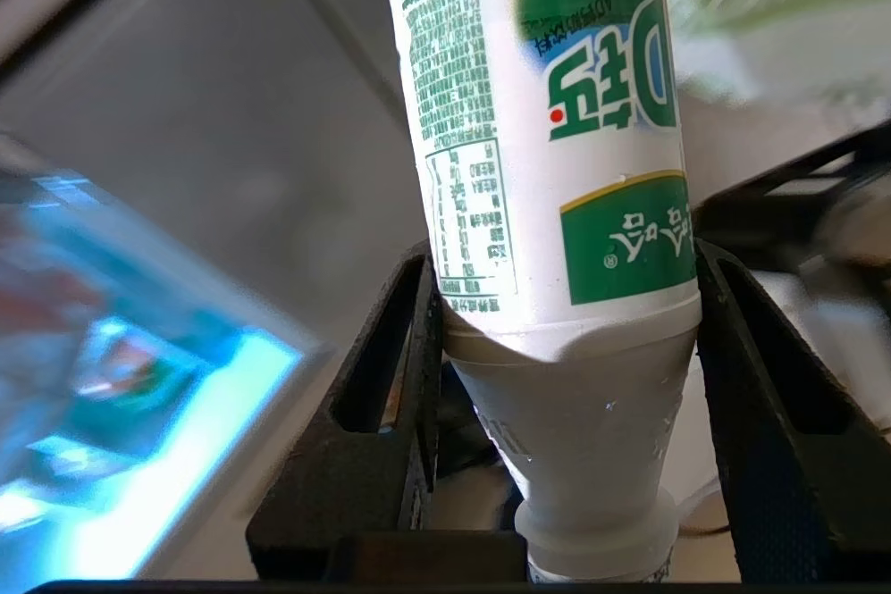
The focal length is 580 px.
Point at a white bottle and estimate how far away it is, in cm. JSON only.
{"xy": [532, 30], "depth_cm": 9.8}
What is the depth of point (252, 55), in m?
0.710
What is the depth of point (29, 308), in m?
0.336
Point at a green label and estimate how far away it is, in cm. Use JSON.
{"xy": [627, 229], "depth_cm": 10.4}
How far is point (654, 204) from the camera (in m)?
0.107
